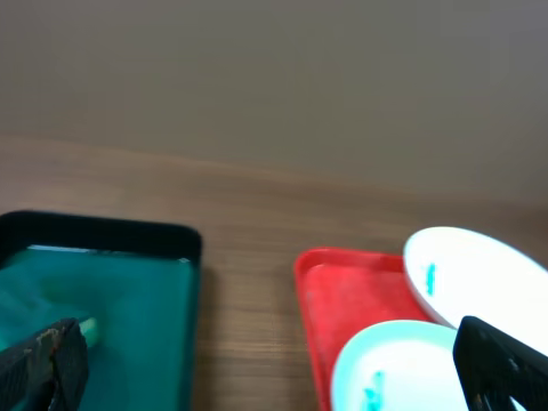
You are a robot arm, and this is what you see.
lens-to-surface at (446, 119) distance (centimeters)	60.1
depth reading for the surface at (102, 191) (centimeters)	46.7
the surface at (300, 82) vs the surface at (506, 177) closest	surface at (300, 82)
the surface at (331, 179) distance from viewpoint (centimeters)	63.2
